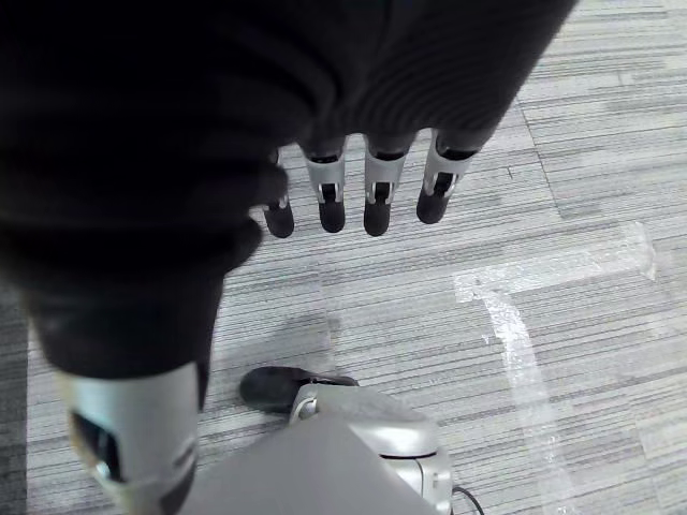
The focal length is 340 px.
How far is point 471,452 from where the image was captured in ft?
1.62

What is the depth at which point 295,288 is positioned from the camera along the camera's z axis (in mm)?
550

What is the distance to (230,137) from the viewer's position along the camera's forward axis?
59 mm

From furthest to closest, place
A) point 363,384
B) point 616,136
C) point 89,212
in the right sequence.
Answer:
point 616,136, point 363,384, point 89,212

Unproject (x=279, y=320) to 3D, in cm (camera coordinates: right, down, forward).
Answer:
(-7.6, 7.3, 54.0)

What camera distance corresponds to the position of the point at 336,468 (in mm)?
189

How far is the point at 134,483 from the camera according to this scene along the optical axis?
10.4cm

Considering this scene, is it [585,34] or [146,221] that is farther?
[585,34]

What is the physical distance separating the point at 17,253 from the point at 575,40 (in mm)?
898

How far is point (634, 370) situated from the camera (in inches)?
20.13

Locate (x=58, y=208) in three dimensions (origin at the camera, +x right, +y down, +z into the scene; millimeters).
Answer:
(-53, -13, 66)

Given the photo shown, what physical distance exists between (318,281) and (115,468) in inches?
17.93

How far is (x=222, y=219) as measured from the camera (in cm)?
8.1

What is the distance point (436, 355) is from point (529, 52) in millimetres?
498

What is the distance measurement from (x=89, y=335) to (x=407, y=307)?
1.620 feet

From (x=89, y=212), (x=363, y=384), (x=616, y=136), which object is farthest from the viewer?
(x=616, y=136)

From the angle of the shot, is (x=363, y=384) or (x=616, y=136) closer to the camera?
(x=363, y=384)

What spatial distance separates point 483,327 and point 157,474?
0.52 m

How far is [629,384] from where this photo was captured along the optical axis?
507 millimetres

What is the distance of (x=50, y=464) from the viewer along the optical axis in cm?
50.0

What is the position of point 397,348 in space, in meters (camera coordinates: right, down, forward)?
(0.110, 0.115, 0.526)

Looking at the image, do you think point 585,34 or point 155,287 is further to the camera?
point 585,34
